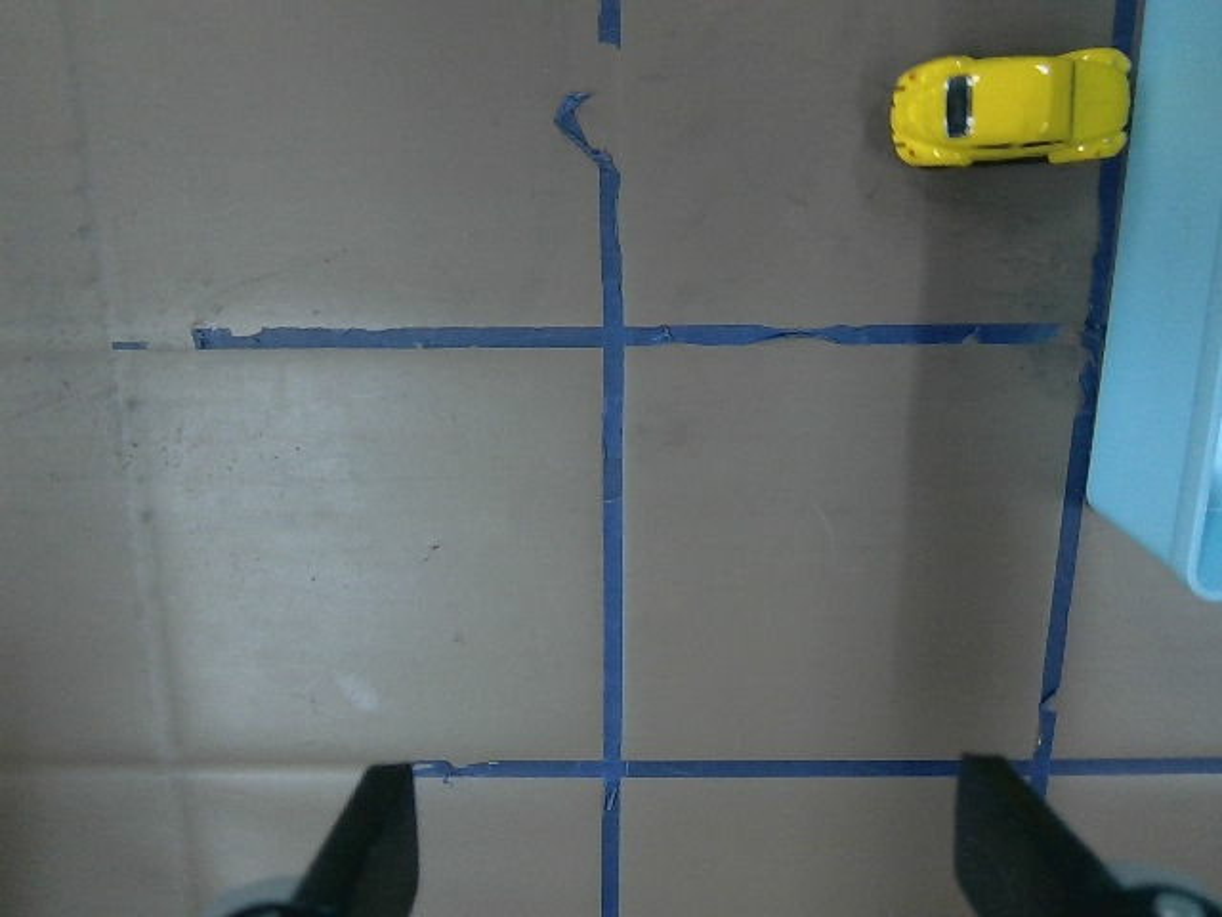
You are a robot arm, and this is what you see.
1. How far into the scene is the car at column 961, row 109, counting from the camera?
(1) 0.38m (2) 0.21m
(1) 0.38m
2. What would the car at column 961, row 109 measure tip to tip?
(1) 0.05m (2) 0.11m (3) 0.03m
(2) 0.11m
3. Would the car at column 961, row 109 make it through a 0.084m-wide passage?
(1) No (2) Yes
(2) Yes
